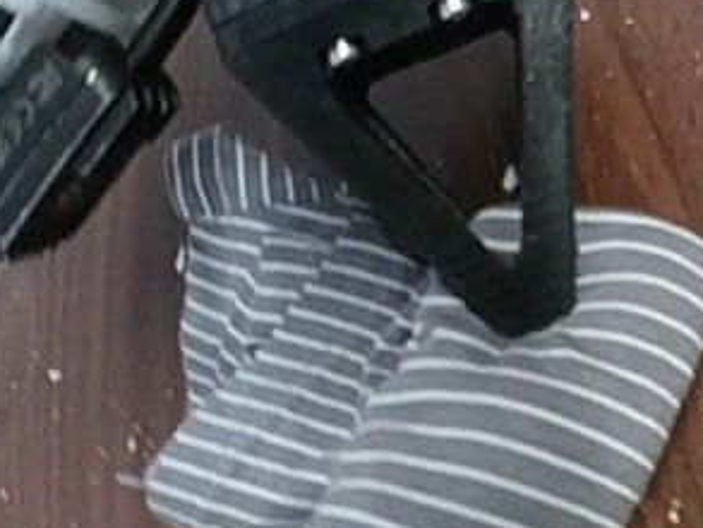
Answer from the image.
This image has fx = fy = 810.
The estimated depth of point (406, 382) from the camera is 162 mm.
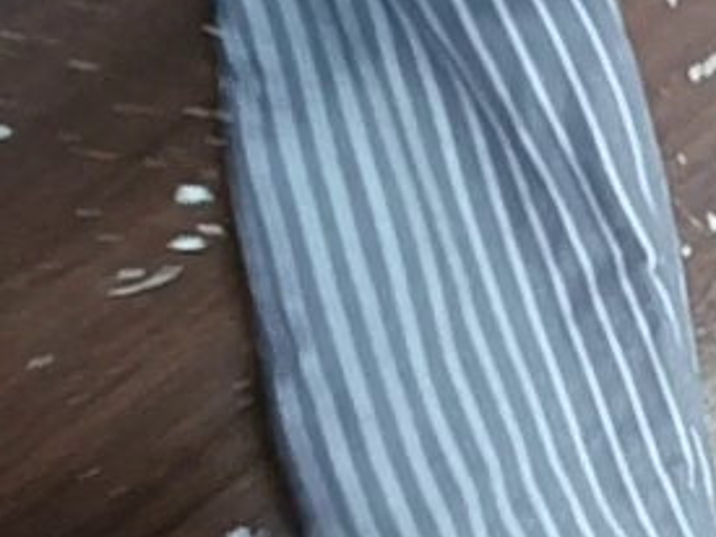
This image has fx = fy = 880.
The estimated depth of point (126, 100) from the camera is 170 mm.
